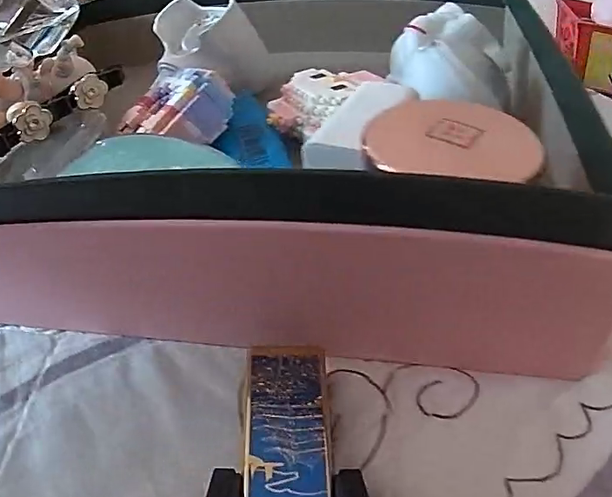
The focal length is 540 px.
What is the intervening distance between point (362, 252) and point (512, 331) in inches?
1.66

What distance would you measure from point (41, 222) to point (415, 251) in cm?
9.6

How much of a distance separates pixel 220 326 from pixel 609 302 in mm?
101

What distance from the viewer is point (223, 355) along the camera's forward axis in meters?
0.148

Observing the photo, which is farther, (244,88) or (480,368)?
(244,88)

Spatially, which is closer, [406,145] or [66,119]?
[406,145]

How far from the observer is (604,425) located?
0.117 m

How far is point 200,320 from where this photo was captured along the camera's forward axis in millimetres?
144

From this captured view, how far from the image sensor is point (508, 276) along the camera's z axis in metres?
0.113

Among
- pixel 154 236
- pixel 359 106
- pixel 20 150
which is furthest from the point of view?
pixel 20 150

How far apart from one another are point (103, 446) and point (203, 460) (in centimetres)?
2.9

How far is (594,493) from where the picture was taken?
0.103 meters

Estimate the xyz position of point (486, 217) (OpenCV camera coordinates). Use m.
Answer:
(0.037, -0.007, 0.107)

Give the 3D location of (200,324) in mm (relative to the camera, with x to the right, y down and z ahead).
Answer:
(-29, 21, 146)

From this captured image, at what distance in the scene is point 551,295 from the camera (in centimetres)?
11.3

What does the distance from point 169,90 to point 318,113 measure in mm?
63

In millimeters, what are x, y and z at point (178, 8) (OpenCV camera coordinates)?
(-63, -127, 252)

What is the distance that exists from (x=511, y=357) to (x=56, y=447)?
12.4 cm

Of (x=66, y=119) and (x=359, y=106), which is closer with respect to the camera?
(x=359, y=106)

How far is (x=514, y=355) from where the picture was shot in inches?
5.02

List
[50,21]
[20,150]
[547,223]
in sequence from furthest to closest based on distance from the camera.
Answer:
[50,21] > [20,150] > [547,223]

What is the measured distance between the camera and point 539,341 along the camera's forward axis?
0.123 metres

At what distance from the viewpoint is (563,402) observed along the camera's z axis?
4.87 inches
